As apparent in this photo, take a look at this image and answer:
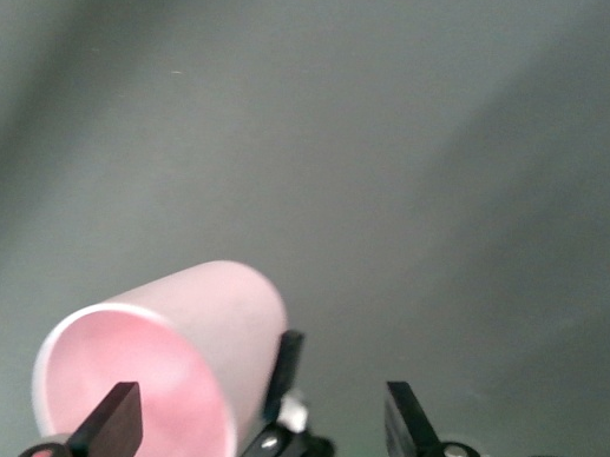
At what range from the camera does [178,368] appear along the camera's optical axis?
0.645 feet

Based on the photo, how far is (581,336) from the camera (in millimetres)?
607

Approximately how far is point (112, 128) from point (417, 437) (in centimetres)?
58.4

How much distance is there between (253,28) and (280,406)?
1.522 ft

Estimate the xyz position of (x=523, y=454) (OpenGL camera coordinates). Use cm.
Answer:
(32.3, -33.5, -67.7)

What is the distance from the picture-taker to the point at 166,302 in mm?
150

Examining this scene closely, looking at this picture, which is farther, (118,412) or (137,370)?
(137,370)

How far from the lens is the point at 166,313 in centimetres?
14.3

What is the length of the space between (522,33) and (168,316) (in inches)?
20.21

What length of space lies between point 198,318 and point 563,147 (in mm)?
523

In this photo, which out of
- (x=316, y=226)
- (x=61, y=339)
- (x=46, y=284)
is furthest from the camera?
(x=46, y=284)

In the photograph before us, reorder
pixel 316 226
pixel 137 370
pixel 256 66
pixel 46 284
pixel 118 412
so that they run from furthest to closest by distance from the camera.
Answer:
pixel 46 284 > pixel 316 226 > pixel 256 66 > pixel 137 370 > pixel 118 412

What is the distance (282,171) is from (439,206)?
20.1 cm

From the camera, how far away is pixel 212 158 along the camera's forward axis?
59.0cm

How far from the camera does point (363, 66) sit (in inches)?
21.01

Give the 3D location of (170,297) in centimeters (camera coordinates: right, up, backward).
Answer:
(-4.6, -2.4, -15.4)

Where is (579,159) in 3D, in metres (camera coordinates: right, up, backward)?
(0.315, 0.079, -0.538)

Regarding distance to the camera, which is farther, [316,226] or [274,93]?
[316,226]

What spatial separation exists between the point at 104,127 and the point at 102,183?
7.7cm

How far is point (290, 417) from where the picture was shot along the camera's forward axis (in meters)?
0.192

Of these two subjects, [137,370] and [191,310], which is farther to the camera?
[137,370]

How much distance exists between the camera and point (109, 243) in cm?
64.9

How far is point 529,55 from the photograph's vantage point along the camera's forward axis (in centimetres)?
51.0
